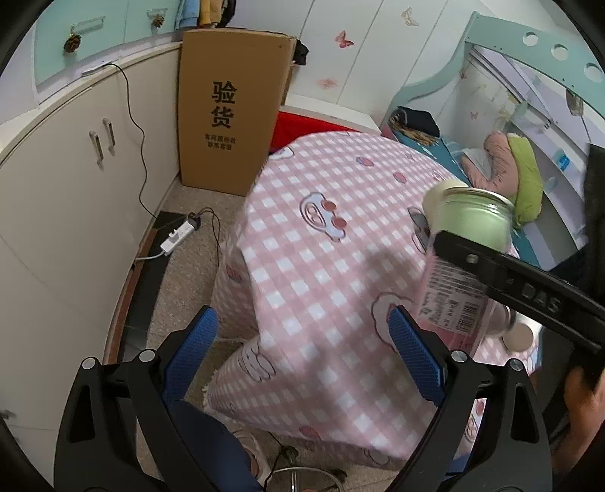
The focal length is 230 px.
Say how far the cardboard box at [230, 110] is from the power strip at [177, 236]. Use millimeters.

591 millimeters

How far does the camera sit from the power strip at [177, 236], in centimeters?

92.4 centimeters

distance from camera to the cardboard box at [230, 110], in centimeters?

82.0 centimeters

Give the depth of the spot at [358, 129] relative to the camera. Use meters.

1.293 meters

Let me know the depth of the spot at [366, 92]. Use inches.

53.2 inches

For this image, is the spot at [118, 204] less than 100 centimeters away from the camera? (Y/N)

Y

